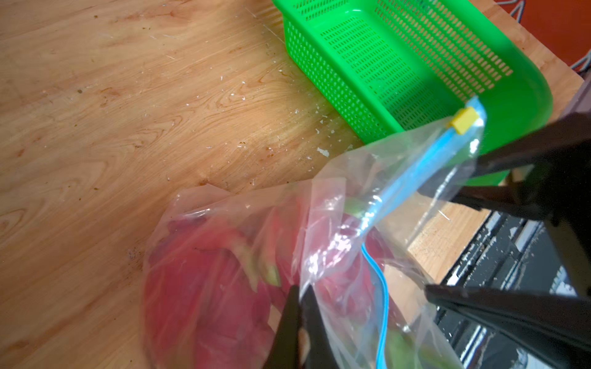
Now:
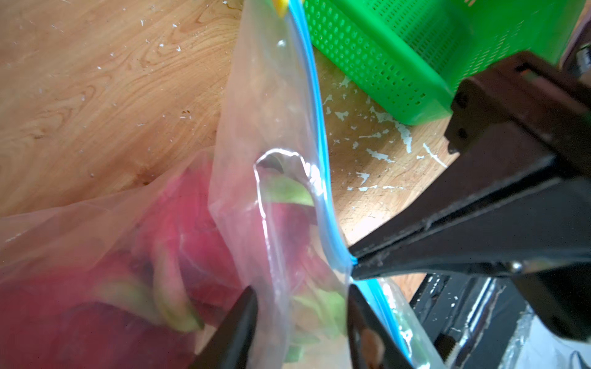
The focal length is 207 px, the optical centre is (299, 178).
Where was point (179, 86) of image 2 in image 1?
[240, 124]
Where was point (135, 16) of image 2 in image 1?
[217, 73]
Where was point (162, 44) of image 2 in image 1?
[233, 94]
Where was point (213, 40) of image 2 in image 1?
[268, 95]
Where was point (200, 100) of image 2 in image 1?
[254, 135]
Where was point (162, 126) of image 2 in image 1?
[223, 150]
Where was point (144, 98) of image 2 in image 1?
[214, 129]
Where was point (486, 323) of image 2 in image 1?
[478, 365]
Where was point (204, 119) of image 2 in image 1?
[254, 150]
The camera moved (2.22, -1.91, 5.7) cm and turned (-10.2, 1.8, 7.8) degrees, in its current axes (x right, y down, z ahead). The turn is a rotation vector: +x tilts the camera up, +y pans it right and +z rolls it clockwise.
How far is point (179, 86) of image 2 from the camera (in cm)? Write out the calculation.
Match in image 1: (240, 124)
Lens distortion: small
Without the rotation = (240, 124) rotated by (10.2, -1.8, -7.8) degrees = (219, 91)
Disparity in x = 219 - 179 = 40 px
Pixels from centre = 219 - 299 = -80 px
Depth = (focal length * move right - pixels from centre * move ahead) / disparity = (207 * 2.22 - (-80) * 5.7) / 40 = (459.54 - (-456)) / 40 = 915.54 / 40 = 22.9 cm
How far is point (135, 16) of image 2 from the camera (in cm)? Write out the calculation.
Match in image 1: (217, 73)
Lens distortion: small, but non-square pixels can throw off triangulation
Estimated depth ≈ 22.5 cm
